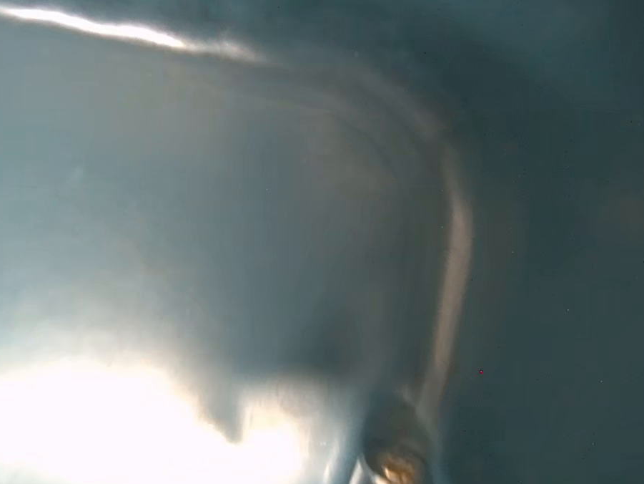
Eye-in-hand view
<question>Can you tell how far the small socket at (392,460) is from the camera?</question>
<answer>112 mm or so.</answer>
<question>What's the camera depth reading for the point at (225,457)?</question>
<answer>It's about 112 mm away.</answer>
<question>What's the distance between the box floor at (7,178) and the small socket at (392,460)?</question>
<answer>Estimated: 102 mm.</answer>
<question>40 mm: is the box floor at (7,178) farther than that from the camera?</question>
<answer>yes</answer>
